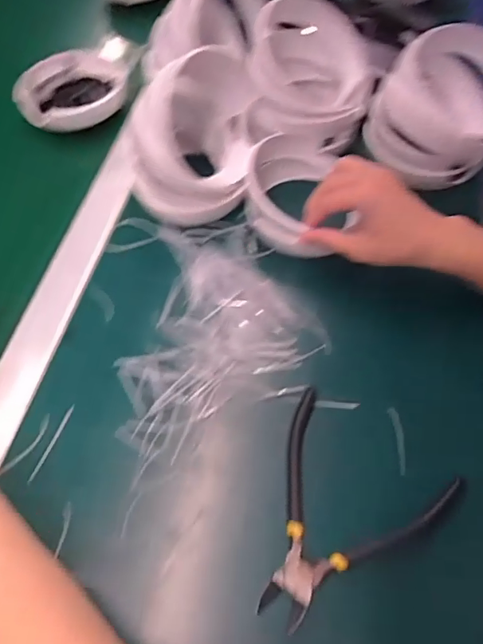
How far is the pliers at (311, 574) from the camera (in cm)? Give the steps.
Edges: (311, 387), (288, 632)
Actual span across the view ≈ 16.4 cm
Span in the image = √((311 - 288)² + (632 - 387)²) = 246 px
Focal length ≈ 520 px
Distance from the camera = focal length · actual span / span in the image = 520 · 16.4 / 246 = 34.7 cm
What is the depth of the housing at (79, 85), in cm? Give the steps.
Edges: (12, 91), (127, 91)
Actual span across the view ≈ 13.2 cm
Span in the image = 127 - 12 = 115 px
Distance from the camera = focal length · actual span / span in the image = 520 · 13.2 / 115 = 59.7 cm
